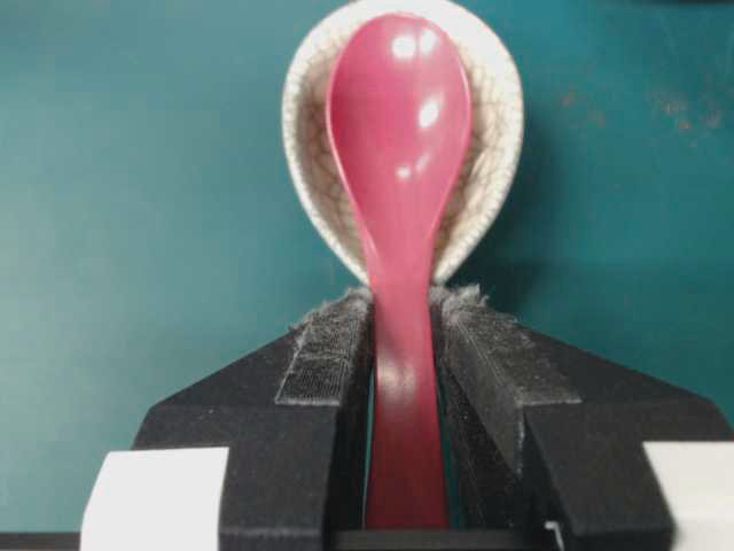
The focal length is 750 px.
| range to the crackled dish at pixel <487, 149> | 19.9 cm |
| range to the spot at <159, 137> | 22.2 cm |
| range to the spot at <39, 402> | 18.9 cm |
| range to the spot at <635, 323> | 20.1 cm |
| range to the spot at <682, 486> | 8.0 cm |
